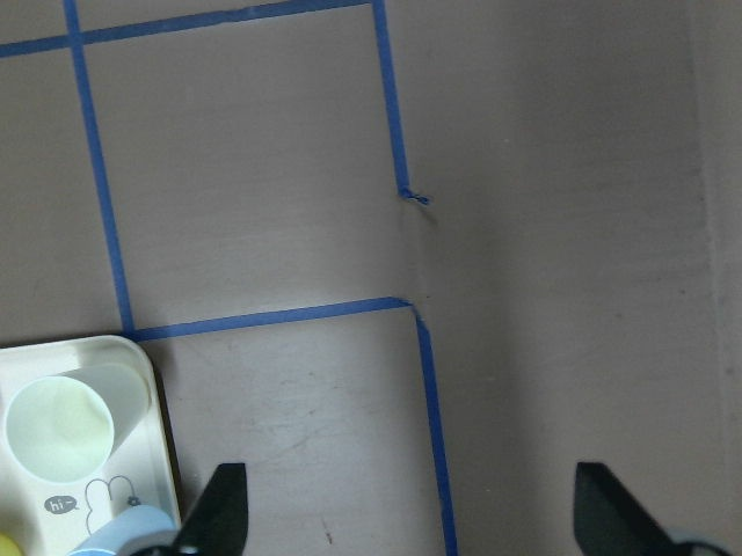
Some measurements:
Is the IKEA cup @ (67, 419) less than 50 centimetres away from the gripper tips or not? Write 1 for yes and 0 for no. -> 1
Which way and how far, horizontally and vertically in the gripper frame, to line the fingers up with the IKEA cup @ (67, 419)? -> 27.1 centimetres left and 9.2 centimetres down
